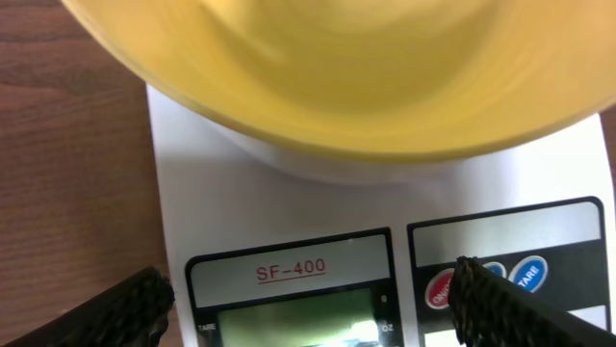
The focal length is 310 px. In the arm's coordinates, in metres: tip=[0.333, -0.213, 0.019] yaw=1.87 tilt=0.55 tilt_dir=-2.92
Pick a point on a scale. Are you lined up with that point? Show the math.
Scale: pixel (288, 208)
Spot straight below the gripper: (305, 278)
Error right in the picture ≈ -0.006 m
Error up in the picture ≈ 0.023 m
Picture right, in the arm's axes = (cos(yaw), sin(yaw)) = (cos(1.87), sin(1.87)) = (-0.295, 0.956)
Picture up, in the arm's axes = (-sin(yaw), cos(yaw)) = (-0.956, -0.295)
Move = error right · picture right + error up · picture up = -0.006 · (-0.295, 0.956) + 0.023 · (-0.956, -0.295) = (-0.020, -0.013) m
Goal = tip + move = (0.333, -0.213) + (-0.020, -0.013) = (0.313, -0.226) m
Distance to move = √((-0.020)² + (-0.013)²) = 0.024 m
Lined up (within 0.02 m)? 0.024 ≥ 0.02, so no
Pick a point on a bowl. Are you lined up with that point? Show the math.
Bowl: pixel (366, 78)
Spot straight below the gripper: (305, 278)
Error right in the picture ≈ 0.016 m
Error up in the picture ≈ 0.058 m
Picture right, in the arm's axes = (cos(yaw), sin(yaw)) = (cos(1.87), sin(1.87)) = (-0.295, 0.956)
Picture up, in the arm's axes = (-sin(yaw), cos(yaw)) = (-0.956, -0.295)
Move = error right · picture right + error up · picture up = 0.016 · (-0.295, 0.956) + 0.058 · (-0.956, -0.295) = (-0.060, -0.002) m
Goal = tip + move = (0.333, -0.213) + (-0.060, -0.002) = (0.273, -0.215) m
Distance to move = √((-0.060)² + (-0.002)²) = 0.060 m
Lined up (within 0.02 m)? 0.060 ≥ 0.02, so no
